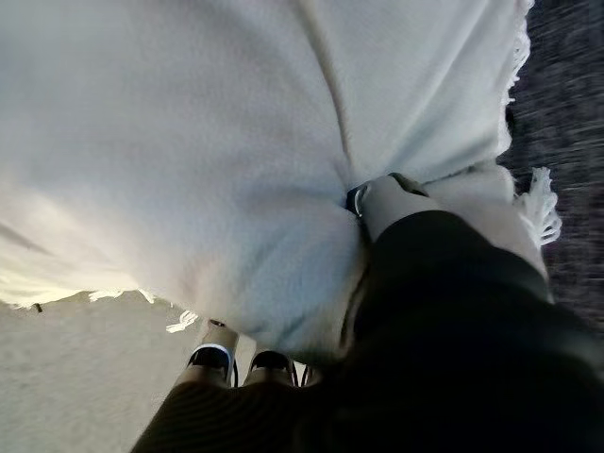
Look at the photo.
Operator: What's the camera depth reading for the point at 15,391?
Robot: 24.8 cm.
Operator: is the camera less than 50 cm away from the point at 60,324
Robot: Yes.
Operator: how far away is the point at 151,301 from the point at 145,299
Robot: 0.6 cm.
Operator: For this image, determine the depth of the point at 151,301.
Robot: 30.9 cm.
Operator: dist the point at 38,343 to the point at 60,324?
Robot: 2.2 cm.
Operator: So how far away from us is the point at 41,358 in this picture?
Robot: 26.0 cm.
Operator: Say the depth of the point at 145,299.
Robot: 30.8 cm.
